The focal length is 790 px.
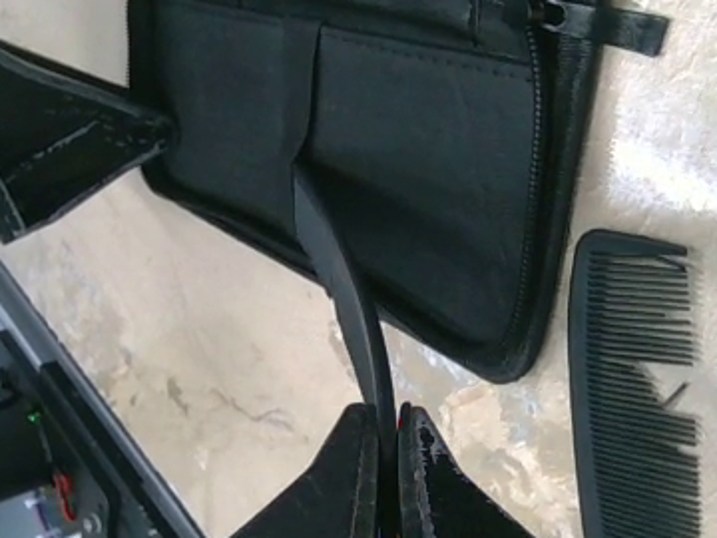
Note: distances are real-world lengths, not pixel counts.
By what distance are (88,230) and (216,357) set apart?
13.7cm

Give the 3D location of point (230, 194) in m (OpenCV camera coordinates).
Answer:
(-0.050, -0.029, 0.316)

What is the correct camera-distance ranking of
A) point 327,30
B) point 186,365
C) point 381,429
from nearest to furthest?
point 381,429
point 327,30
point 186,365

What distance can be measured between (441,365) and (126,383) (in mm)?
270

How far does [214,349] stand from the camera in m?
0.37

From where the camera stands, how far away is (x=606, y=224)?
0.20m

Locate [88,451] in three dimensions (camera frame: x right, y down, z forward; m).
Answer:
(-0.177, 0.120, 0.516)

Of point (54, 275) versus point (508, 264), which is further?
point (54, 275)

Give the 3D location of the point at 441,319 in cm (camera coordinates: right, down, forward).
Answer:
(2.6, 1.6, 24.0)

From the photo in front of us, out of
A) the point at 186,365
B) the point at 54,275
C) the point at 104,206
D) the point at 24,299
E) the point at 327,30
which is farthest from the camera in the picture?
the point at 24,299

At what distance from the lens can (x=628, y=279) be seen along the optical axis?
0.19 meters

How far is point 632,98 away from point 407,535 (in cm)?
13.8

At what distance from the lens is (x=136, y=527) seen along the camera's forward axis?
488 mm

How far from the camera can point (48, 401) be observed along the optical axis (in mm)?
551

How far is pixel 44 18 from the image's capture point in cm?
44.2

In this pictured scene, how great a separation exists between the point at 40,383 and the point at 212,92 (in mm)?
341

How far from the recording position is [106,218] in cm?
43.4

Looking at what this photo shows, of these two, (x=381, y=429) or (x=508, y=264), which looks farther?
(x=508, y=264)

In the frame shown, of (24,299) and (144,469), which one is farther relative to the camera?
(24,299)

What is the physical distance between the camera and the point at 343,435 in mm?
121

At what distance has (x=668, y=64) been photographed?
0.18 meters

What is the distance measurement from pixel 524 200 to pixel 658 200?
0.114ft

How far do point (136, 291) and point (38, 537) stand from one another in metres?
0.34
